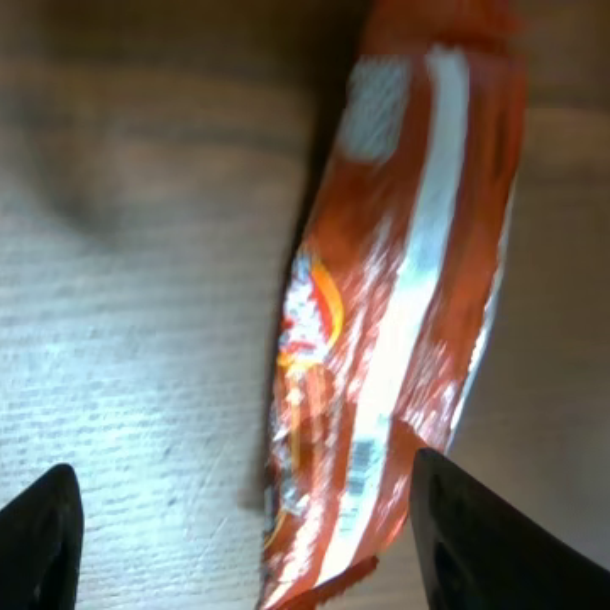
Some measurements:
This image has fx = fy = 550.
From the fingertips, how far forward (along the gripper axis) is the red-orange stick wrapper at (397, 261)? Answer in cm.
That'd be 4.7cm.
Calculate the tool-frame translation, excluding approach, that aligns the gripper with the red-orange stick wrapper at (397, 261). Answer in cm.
Go 3.8cm right and 2.7cm up.
